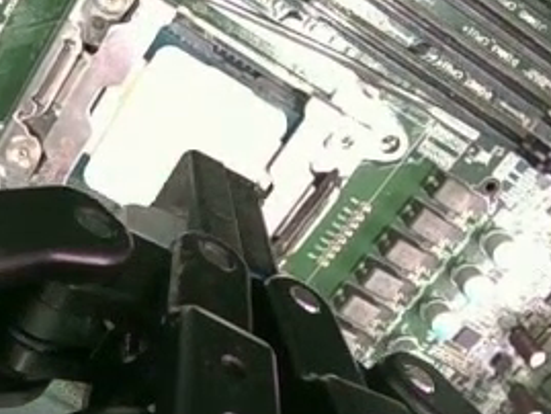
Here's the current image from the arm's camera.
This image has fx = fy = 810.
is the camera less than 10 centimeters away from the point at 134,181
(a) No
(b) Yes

a

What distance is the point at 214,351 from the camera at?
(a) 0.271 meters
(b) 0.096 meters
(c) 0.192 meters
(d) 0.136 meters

b

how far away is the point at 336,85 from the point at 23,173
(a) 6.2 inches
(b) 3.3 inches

b

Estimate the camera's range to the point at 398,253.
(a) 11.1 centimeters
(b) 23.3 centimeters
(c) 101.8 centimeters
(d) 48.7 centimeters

b

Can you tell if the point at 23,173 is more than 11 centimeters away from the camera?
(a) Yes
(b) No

a

